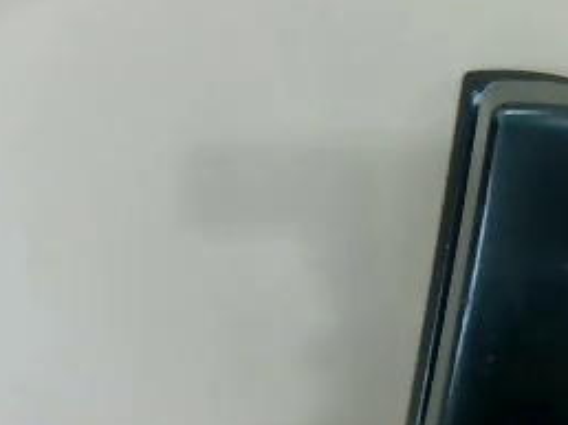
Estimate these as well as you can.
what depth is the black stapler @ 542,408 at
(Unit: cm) Roughly 9.9 centimeters
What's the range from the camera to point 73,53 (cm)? Roughly 15.7 centimeters
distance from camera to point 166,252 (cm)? Roughly 15.7 centimeters
